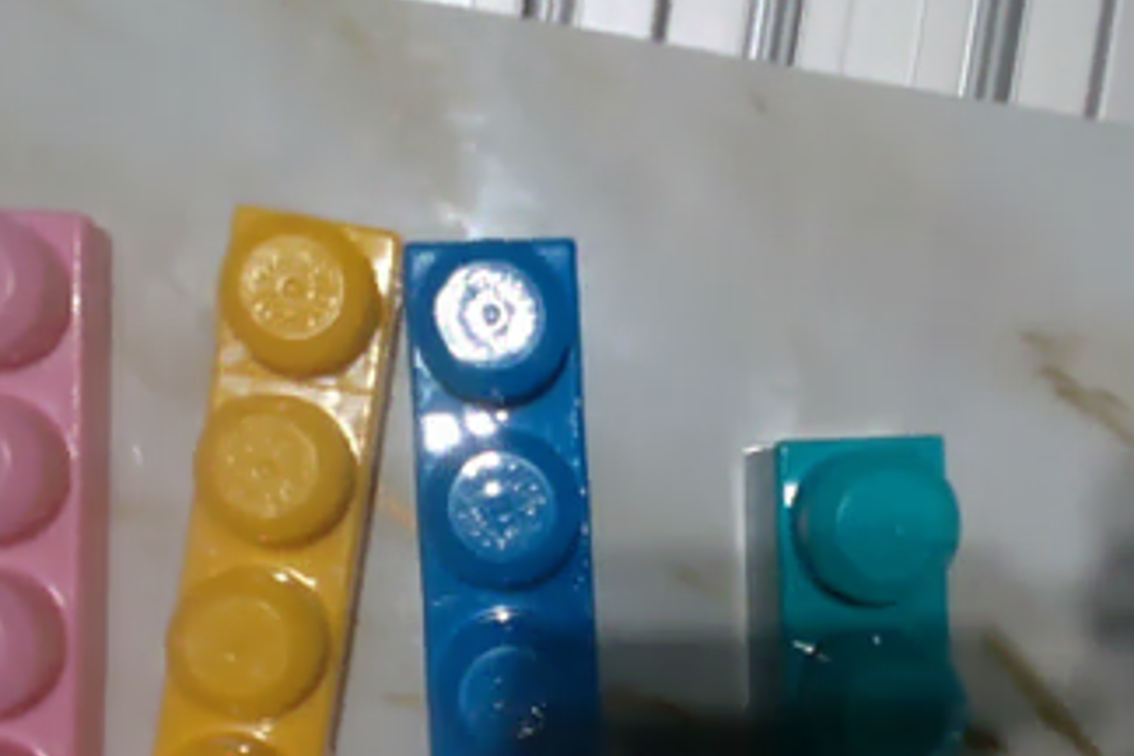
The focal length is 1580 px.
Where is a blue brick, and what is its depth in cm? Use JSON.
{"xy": [491, 292], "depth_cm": 26.6}
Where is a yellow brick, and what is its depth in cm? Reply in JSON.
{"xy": [302, 299], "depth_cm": 27.9}
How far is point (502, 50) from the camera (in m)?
0.317
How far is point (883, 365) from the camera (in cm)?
32.4
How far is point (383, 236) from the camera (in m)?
0.294
